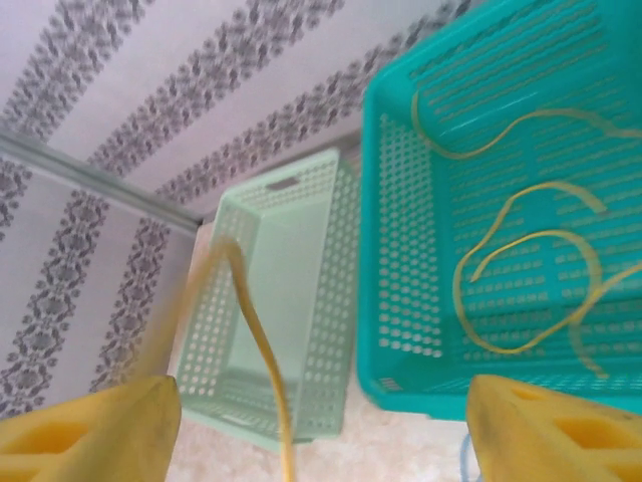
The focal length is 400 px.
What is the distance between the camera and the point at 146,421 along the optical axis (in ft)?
0.259

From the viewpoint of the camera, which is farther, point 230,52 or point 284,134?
point 284,134

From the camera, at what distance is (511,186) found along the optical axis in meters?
0.392

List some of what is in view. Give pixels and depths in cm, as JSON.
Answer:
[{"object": "patterned wall", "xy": [150, 90], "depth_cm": 55.0}]

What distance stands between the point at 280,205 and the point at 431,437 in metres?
0.396

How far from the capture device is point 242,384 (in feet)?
1.859

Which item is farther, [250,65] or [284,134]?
[284,134]

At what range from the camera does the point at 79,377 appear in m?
0.679

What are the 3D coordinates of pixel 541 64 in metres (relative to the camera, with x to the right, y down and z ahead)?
(0.217, -0.178, 0.385)

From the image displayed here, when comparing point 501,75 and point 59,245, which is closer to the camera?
point 501,75

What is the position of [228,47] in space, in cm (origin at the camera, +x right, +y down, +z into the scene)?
(-11.3, -23.9, 47.5)

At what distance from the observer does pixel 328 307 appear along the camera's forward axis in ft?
1.416

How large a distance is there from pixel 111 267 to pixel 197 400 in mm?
356

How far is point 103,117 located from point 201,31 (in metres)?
0.257

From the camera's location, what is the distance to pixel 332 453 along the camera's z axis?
0.429 meters

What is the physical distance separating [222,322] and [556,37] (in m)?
0.542

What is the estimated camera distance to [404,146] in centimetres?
43.5

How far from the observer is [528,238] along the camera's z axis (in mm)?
361
